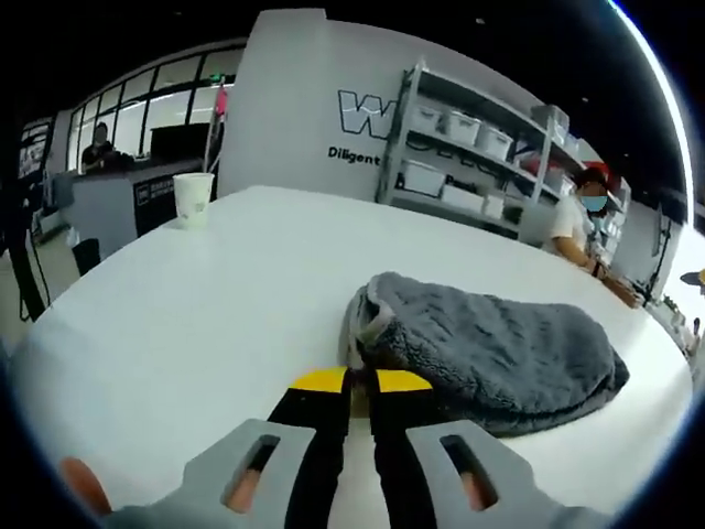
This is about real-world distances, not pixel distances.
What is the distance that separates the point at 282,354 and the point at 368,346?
0.063 meters

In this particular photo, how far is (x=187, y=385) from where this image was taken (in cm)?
10.2

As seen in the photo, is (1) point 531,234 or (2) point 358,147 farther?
(2) point 358,147

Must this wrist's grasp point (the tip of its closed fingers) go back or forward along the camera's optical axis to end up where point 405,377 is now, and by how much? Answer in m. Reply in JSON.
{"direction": "back", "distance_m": 0.027}

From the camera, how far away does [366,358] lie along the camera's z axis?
13.1cm

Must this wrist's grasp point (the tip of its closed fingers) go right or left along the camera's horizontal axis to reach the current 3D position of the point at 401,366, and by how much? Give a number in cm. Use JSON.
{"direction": "right", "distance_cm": 2.9}

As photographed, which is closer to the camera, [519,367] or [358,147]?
[519,367]

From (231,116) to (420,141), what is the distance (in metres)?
1.992

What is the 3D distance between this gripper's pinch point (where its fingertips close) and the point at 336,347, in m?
0.047

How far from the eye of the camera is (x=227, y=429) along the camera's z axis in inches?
3.46

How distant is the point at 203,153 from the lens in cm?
195.3

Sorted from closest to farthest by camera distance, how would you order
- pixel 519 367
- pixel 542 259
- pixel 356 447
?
pixel 356 447 → pixel 519 367 → pixel 542 259

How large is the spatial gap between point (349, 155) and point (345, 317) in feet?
7.572

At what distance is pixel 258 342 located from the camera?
154 mm

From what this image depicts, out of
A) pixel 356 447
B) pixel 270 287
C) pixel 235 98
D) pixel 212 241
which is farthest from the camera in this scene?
pixel 235 98

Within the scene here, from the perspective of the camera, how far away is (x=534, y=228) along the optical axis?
1266 millimetres

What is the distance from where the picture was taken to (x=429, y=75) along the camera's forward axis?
139.9 centimetres

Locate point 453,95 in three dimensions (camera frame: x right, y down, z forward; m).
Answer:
(0.959, -1.669, 1.722)

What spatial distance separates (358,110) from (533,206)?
183.7 centimetres

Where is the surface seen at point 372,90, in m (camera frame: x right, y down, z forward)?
(0.168, -1.769, 1.911)

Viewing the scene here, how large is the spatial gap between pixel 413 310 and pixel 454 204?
2.129 m

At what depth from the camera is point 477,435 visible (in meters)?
0.062

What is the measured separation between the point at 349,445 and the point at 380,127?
98.60 inches

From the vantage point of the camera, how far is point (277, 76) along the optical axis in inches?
66.25

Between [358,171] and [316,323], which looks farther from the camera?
[358,171]

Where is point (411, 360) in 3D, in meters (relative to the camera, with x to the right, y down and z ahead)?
(0.032, 0.056, 0.124)

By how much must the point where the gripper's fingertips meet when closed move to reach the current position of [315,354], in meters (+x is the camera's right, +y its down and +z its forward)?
(-0.027, 0.014, 0.033)
